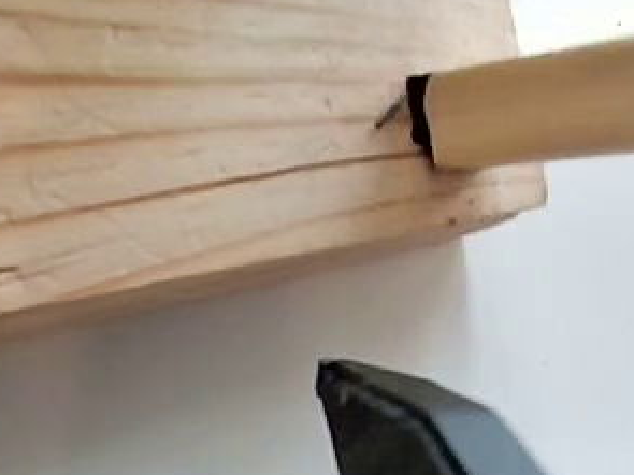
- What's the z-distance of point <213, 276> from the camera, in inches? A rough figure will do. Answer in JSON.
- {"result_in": 4}
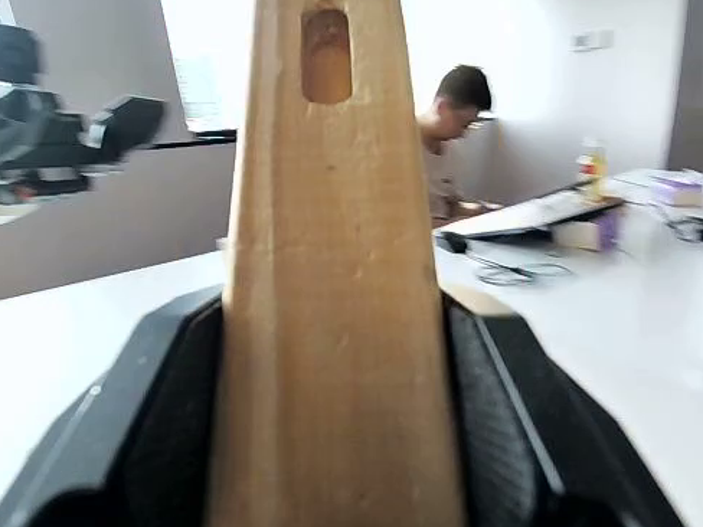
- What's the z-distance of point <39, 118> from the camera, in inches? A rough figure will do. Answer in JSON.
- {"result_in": 11}
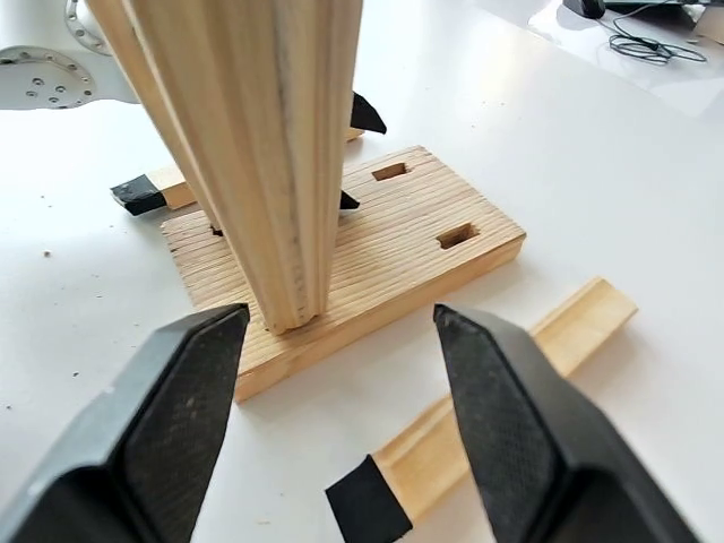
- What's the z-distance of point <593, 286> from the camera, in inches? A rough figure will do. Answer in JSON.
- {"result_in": 9}
